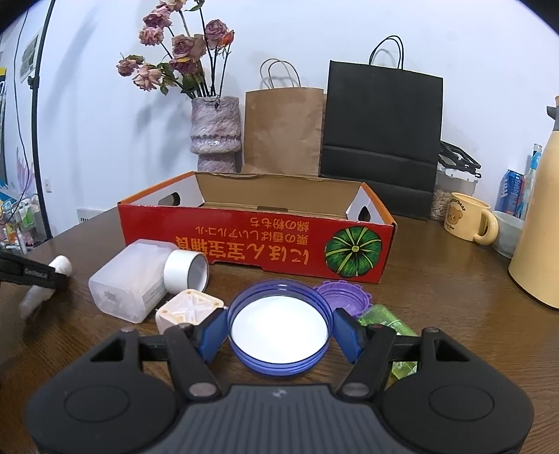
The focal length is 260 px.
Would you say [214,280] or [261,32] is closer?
[214,280]

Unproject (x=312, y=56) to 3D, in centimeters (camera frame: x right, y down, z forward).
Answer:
(8.0, -50.6, 52.6)

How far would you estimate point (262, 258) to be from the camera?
0.28 meters

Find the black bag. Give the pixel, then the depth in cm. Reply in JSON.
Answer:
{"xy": [380, 136], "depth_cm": 47.8}

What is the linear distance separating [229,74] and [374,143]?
456mm

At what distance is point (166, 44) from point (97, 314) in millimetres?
858

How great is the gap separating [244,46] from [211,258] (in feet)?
2.09

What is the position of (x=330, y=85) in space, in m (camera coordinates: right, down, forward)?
(0.106, -0.356, 0.466)

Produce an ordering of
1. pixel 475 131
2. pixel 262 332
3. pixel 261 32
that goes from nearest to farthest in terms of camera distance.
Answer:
pixel 262 332
pixel 475 131
pixel 261 32

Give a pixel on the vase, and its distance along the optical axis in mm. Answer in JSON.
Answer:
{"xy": [215, 133], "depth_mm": 568}

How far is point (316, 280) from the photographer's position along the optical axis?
0.28m

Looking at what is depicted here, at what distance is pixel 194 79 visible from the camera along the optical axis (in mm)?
503

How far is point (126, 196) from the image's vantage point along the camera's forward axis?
0.89m

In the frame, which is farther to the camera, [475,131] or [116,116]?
[116,116]

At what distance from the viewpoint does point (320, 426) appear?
4.4cm

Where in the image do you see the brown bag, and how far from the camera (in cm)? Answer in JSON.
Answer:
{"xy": [283, 129], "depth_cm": 57.5}

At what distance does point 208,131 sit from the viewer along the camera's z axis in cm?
56.4

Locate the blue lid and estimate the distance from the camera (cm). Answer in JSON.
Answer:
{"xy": [279, 328], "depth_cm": 14.8}

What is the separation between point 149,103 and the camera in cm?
69.9

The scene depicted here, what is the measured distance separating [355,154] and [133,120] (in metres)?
0.78

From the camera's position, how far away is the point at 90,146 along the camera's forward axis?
33.25 inches

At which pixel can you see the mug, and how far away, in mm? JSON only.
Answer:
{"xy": [466, 218], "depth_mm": 410}

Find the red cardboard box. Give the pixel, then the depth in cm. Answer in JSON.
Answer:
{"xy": [256, 241], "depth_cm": 27.3}
